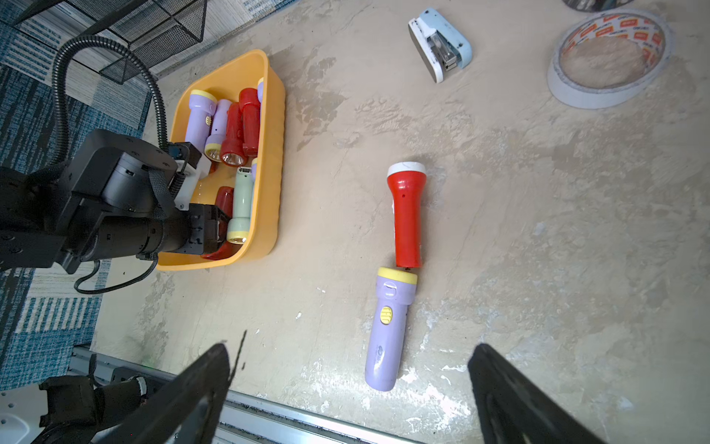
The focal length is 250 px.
Based on the image, should the gripper go left or right to approach the pale blue stapler?
right

Within the camera frame, is the red flashlight at column 405, row 173 situated up or down from the lilac flashlight at column 395, row 289?
up

Measured from the tape roll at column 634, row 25, is the red flashlight at column 405, row 173 up or down in the camera frame?
down

Toward the lilac flashlight at column 395, row 289, does the pale blue stapler need to move up or down in the image?
down

To place the pale blue stapler at the tape roll, which direction across the image would it travel, left or right?
right

Would a person carrying the tape roll over to the lilac flashlight at column 395, row 289 have to move it toward the right or the left side of the photo?
left

Suppose the gripper doesn't move. Would the red flashlight at column 405, row 173 need to move left to come in line with it?
yes

